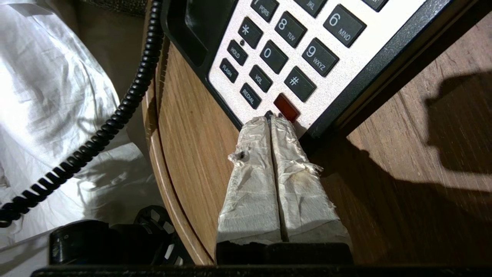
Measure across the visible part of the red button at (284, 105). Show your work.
Physical size ≈ 1.5 cm
Endpoints: (277, 97), (296, 119)
Size in the image = √((296 − 277)² + (119 − 97)²) = 29 px
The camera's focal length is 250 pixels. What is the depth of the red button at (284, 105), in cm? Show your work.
Distance from the camera = focal length × physical size ÷ size in the image = 250 × 1.5 ÷ 29 = 12.9 cm
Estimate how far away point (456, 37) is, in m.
0.106
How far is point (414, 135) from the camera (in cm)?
12.0
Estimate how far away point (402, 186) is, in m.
0.126
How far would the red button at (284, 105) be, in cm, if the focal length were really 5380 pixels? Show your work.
Distance from the camera = focal length × physical size ÷ size in the image = 5380 × 1.5 ÷ 29 = 278.3 cm
